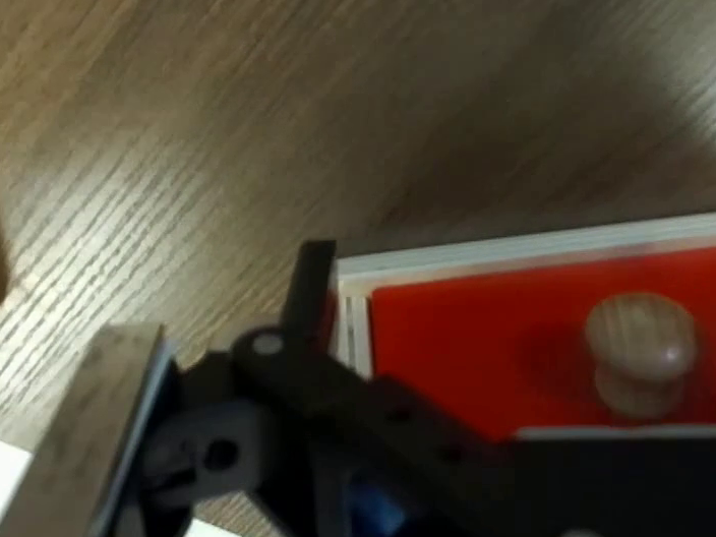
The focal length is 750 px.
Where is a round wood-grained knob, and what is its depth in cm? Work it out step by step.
Position in the image: (642, 340)
Edges: (590, 356), (697, 356)
Size in pixels = 697 − 590 = 107 px
Actual size ≈ 2.2 cm
Distance from the camera = focal length × actual size / size in pixels = 750 × 2.2 / 107 = 15.4 cm
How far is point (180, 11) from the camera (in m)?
0.170
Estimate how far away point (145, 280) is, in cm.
21.0
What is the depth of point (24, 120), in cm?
18.1
